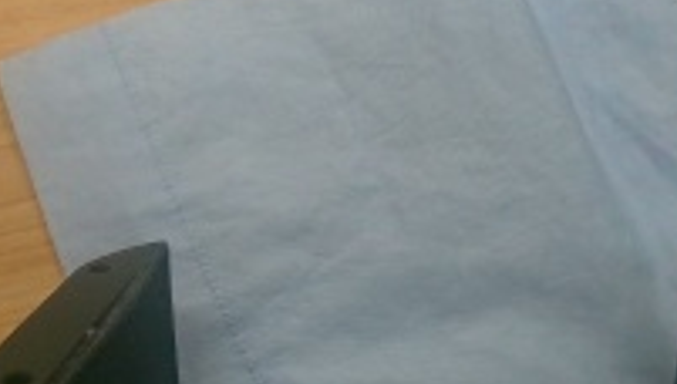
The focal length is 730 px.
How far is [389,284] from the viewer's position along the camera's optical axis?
0.313 ft

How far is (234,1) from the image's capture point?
5.82 inches

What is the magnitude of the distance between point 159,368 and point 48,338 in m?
0.018

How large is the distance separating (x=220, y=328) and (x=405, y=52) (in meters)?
0.066

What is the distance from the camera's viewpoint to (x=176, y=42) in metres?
0.142

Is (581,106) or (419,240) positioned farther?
(581,106)

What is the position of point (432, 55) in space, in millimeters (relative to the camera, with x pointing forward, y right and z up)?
(134, 17, 24)

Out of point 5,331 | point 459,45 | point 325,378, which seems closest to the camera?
point 325,378

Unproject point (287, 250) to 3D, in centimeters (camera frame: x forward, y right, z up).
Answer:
(9.9, -0.7, -0.8)

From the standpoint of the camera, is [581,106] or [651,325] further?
[581,106]

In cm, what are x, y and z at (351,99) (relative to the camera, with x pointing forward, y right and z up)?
(13.2, 0.3, 1.6)

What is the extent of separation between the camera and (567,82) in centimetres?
12.5

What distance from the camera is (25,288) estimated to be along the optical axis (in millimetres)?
114

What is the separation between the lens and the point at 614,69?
13.1cm

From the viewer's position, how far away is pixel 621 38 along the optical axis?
0.445 ft

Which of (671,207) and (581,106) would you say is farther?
(581,106)

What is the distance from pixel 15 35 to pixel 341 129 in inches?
2.65

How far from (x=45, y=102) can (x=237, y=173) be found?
0.129 feet

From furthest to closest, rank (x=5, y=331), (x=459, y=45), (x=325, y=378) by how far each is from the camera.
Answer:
(x=459, y=45) > (x=5, y=331) > (x=325, y=378)

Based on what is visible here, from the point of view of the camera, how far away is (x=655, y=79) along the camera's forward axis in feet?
0.428

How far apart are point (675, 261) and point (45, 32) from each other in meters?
0.119

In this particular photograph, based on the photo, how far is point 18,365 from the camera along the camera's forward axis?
65mm

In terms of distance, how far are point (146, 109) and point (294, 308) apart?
5.6cm
